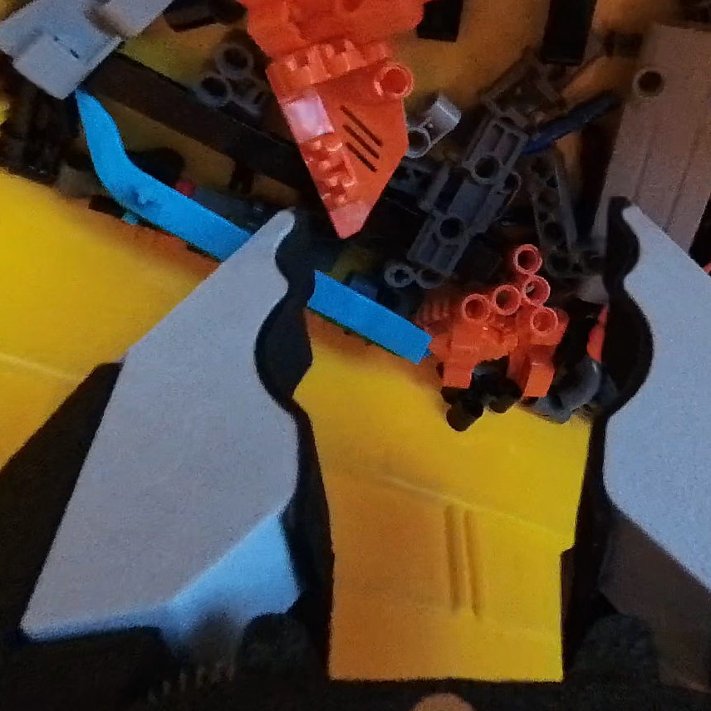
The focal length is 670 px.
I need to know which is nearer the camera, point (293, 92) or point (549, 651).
point (293, 92)
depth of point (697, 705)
roughly 0.052 m
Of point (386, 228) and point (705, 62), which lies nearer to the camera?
point (705, 62)
